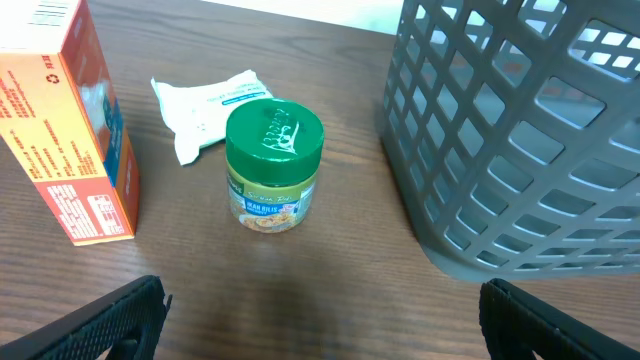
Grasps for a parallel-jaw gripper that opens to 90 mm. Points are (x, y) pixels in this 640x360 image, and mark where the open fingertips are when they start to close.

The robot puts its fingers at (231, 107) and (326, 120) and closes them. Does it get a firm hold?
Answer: No

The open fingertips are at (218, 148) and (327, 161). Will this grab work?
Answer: Yes

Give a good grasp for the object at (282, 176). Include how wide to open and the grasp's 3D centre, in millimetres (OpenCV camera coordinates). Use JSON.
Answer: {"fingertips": [[212, 153], [331, 163]], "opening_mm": 86, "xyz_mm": [-36, -16, 237]}

